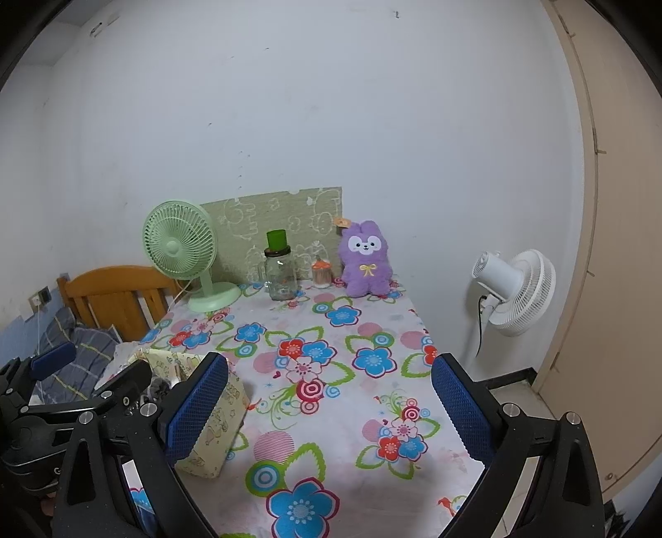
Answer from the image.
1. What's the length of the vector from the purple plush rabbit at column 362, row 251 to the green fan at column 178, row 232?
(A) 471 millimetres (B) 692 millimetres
A
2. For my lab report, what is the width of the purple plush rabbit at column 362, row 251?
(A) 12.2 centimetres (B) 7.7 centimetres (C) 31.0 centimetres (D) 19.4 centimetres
A
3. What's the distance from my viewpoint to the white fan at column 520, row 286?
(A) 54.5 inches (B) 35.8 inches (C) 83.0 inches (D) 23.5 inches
D
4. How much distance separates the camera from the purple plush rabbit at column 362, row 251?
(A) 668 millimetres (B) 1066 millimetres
A
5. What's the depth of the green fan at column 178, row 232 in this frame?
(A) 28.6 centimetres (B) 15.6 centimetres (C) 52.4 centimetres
C
